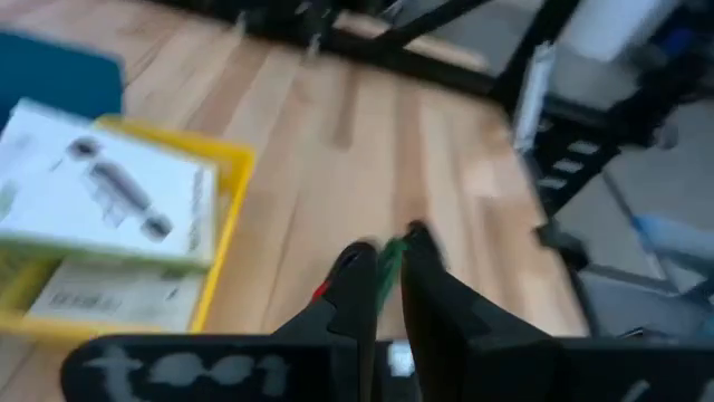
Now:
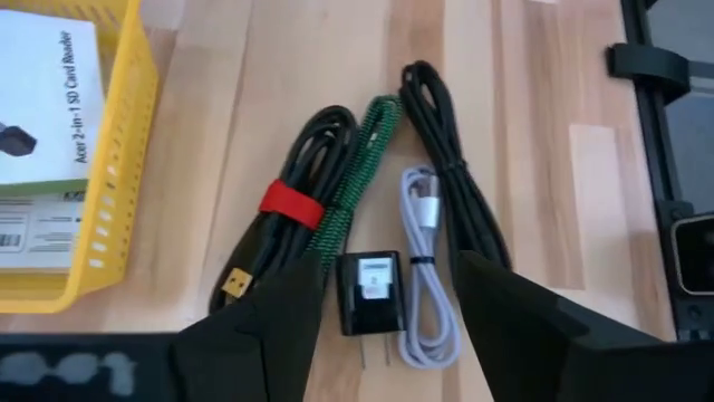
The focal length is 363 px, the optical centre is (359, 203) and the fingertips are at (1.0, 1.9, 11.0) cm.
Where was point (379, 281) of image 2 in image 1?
[404, 362]
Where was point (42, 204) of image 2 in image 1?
[145, 281]
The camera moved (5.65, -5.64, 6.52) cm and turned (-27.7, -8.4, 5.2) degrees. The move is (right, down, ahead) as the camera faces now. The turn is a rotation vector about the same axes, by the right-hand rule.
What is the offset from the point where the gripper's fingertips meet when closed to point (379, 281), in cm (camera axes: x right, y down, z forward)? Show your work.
In image 1: (404, 362)
Lens distortion: small
Without the rotation = (404, 362) rotated by (27.7, 8.4, -5.2) degrees = (460, 172)
Parallax in y = 172 − 281 = -109 px
Pixels from centre = 172 − 203 = -31 px
Depth = (focal length × move down − pixels from centre × move ahead) / parallax = (363 × (-5.64) − (-31) × 6.52) / (-109) = (-2047.32 − (-202.12)) / (-109) = -1845.2 / (-109) = 16.9 cm
Right of the camera = (x − centre x) × depth / focal length = (379 − 359) × 16.9 / 363 = 0.9 cm
Down from the camera = (y − centre y) × depth / focal length = (281 − 203) × 16.9 / 363 = 3.6 cm
Offset = (right, down, depth) − fingertips = (0.9, 3.6, 16.9) − (1.0, 1.9, 11.0) = (-0.1, 1.7, 5.9) cm
Between the fingers? no
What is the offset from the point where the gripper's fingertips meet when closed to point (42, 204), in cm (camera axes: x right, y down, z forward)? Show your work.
In image 1: (145, 281)
Lens distortion: small
Without the rotation = (145, 281) rotated by (27.7, 8.4, -5.2) degrees = (211, 118)
Parallax in x = 211 − 42 = 169 px
Pixels from centre = 211 − 359 = -148 px
Depth = (focal length × move right − pixels from centre × move ahead) / parallax = (363 × 5.65 − (-148) × 6.52) / 169 = (2050.95 − (-964.96)) / 169 = 3015.91 / 169 = 17.8 cm
Right of the camera ≈ -15.8 cm
Down from the camera ≈ 0.1 cm
Offset = (right, down, depth) − fingertips = (-15.8, 0.1, 17.8) − (1.0, 1.9, 11.0) = (-16.8, -1.8, 6.8) cm
Between the fingers? no
